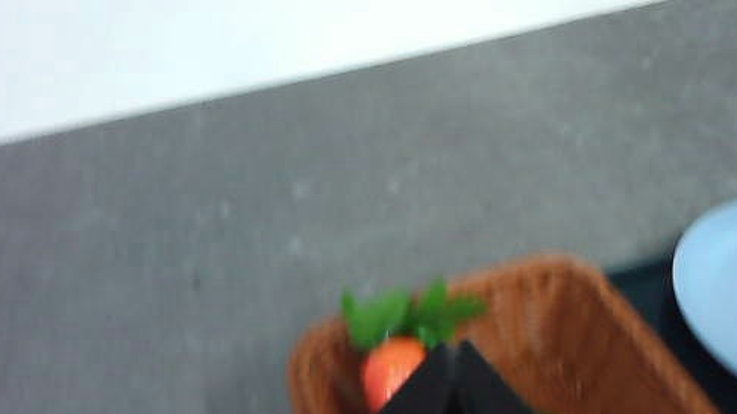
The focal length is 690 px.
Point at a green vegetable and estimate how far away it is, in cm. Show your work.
Pixel: (431, 316)
Endpoints: (347, 325), (484, 307)
Size in pixels = sqrt((484 - 347)^2 + (325 - 307)^2) = 138 px
Real size ≈ 8.2 cm
Depth = focal length * real size / size in pixels = 690 * 8.2 / 138 = 41.0 cm
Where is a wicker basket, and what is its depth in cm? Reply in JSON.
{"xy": [558, 331], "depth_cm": 44.8}
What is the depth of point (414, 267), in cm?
53.6
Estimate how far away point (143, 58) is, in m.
0.703
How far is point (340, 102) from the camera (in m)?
0.737
